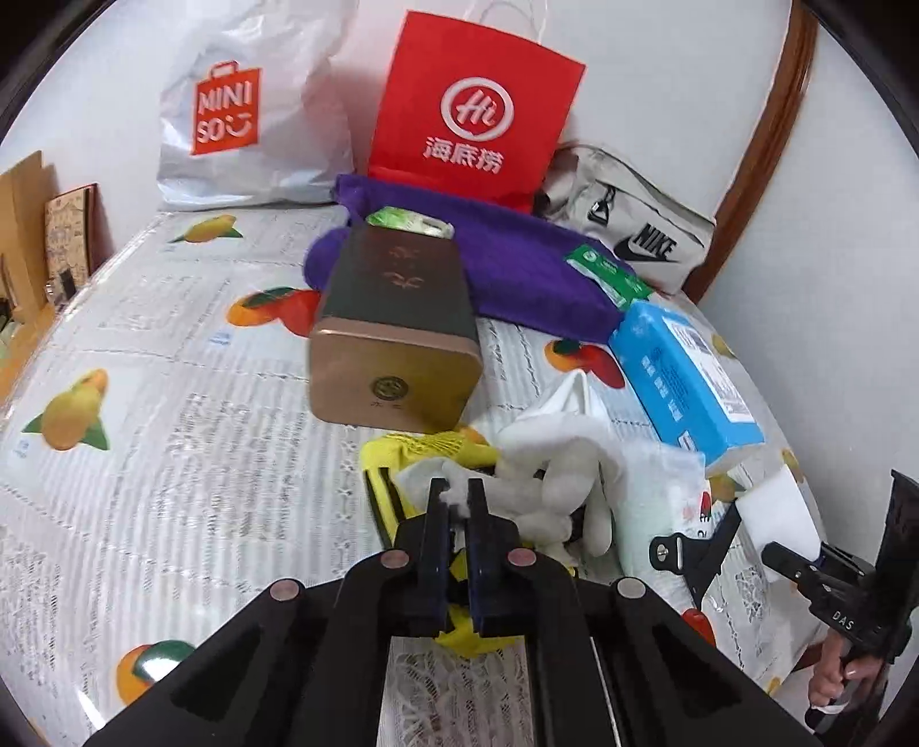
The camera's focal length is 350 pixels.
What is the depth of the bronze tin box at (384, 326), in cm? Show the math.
Actual span ≈ 7.4 cm
Endpoints: (316, 316), (479, 341)
Span in the image = √((479 − 316)² + (341 − 316)²) = 165 px
Depth = focal length × actual span ÷ span in the image = 350 × 7.4 ÷ 165 = 15.7 cm
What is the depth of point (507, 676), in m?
0.119
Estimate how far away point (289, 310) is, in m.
0.225
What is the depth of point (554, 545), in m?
0.133
